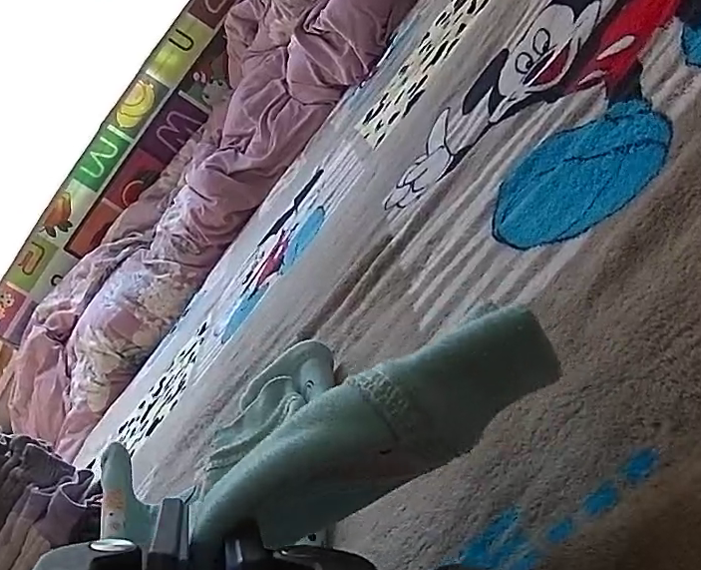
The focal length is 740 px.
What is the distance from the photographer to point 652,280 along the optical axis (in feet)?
0.666

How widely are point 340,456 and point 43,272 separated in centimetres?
190.5

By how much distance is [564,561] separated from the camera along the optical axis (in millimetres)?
162

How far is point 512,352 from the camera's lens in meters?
0.124

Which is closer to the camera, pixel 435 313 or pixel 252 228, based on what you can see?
pixel 435 313

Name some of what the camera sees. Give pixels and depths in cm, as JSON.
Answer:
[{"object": "garment", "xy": [313, 456], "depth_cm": 12.1}]

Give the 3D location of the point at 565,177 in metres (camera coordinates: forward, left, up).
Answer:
(0.300, -0.091, 0.045)

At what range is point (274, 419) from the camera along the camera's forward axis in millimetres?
371

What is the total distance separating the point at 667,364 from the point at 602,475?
0.105ft

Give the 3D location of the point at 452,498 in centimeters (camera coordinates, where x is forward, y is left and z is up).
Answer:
(21.9, -3.2, -6.4)

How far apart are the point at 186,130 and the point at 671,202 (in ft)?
5.505

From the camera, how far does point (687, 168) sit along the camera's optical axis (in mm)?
217

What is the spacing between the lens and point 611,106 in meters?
0.303

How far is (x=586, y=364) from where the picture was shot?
0.205 metres

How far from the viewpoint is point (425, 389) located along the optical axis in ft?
0.404

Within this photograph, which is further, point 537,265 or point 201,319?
point 201,319

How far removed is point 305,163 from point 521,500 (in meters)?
1.062

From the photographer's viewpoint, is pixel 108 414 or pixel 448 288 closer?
pixel 448 288
